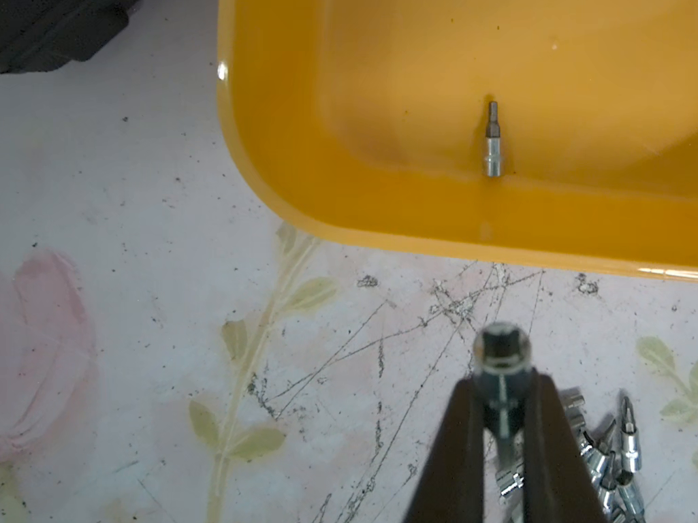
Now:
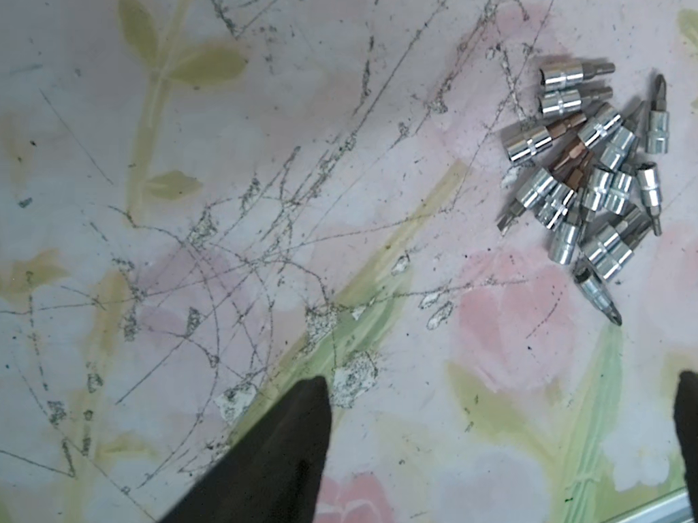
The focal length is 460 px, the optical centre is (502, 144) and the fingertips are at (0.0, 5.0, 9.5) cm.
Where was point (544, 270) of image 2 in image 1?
out of view
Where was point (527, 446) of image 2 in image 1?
out of view
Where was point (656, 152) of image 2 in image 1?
[629, 465]
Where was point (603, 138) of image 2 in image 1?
[580, 462]
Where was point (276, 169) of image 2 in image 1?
[314, 513]
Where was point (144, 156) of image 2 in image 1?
[214, 517]
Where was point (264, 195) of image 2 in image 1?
out of view
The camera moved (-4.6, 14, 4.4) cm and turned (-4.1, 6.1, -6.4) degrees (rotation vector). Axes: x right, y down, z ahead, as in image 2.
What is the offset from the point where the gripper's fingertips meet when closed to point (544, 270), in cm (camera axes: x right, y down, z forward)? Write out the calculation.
Same point in image 1: out of view, so can't triangulate
Estimated depth ≈ 21.9 cm
Right of the camera ≈ 2.0 cm
Down from the camera ≈ 5.6 cm
Offset = (right, down, depth) - fingertips = (2.0, 5.6, 21.9) - (0.0, 5.0, 9.5) = (2.0, 0.6, 12.4) cm
Would the fingertips close on that exact spot? no
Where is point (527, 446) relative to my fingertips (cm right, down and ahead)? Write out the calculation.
Same point in image 1: out of view, so can't triangulate
Estimated depth ≈ 23.2 cm
Right of the camera ≈ 1.3 cm
Down from the camera ≈ 14.3 cm
Offset = (right, down, depth) - fingertips = (1.3, 14.3, 23.2) - (0.0, 5.0, 9.5) = (1.3, 9.3, 13.7) cm
Would the fingertips close on that exact spot? no
